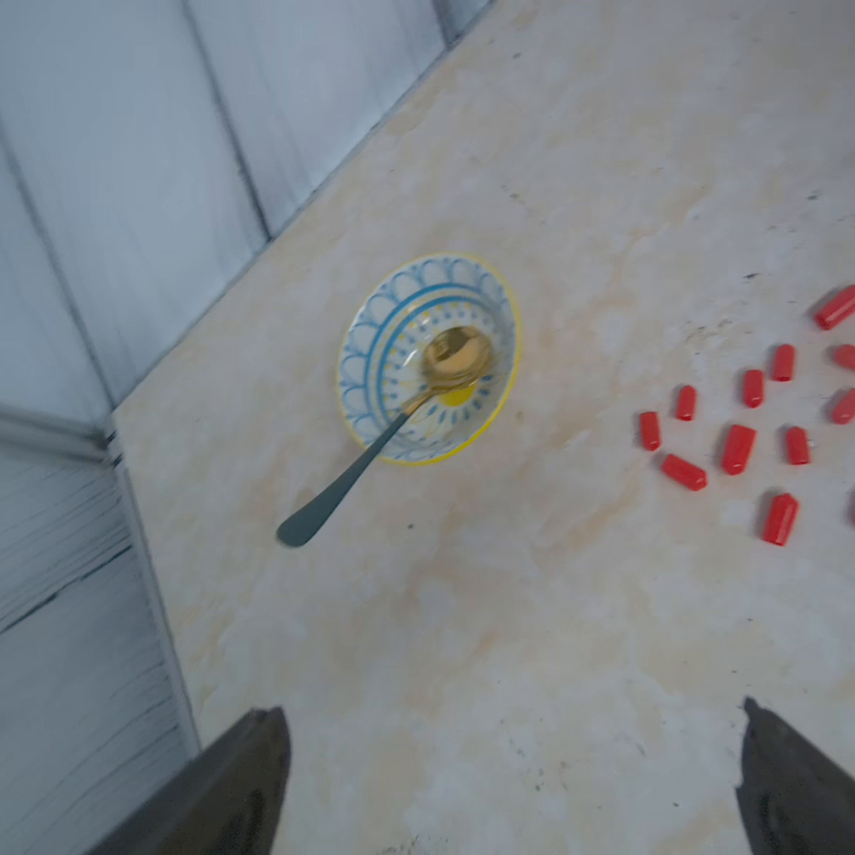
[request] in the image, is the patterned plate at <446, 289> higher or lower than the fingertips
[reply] higher
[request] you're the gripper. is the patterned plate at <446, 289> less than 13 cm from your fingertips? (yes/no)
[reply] no
